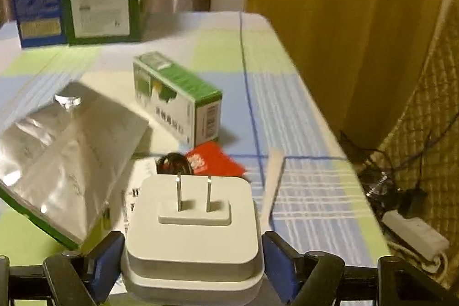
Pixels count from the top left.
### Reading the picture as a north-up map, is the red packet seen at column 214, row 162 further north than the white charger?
yes

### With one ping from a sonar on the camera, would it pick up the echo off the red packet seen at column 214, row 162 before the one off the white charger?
no

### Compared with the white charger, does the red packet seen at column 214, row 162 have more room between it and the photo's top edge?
no

